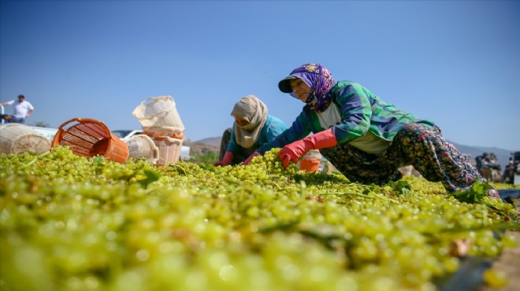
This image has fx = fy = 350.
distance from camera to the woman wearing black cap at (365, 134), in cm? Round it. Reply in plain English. The camera is separated from the woman wearing black cap at (365, 134) by 209 centimetres.
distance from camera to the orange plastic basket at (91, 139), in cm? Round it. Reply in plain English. The camera is separated from the orange plastic basket at (91, 139) by 227 centimetres.
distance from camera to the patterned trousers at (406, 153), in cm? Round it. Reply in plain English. The camera is separated from the patterned trousers at (406, 153) by 197 centimetres.
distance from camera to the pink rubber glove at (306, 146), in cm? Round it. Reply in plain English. The camera is separated from the pink rubber glove at (306, 146) by 186 centimetres.
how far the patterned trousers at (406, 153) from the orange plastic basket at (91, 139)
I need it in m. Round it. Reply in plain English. Going straight from the patterned trousers at (406, 153) to the orange plastic basket at (91, 139) covers 1.95 metres.
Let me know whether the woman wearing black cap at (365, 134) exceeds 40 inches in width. no
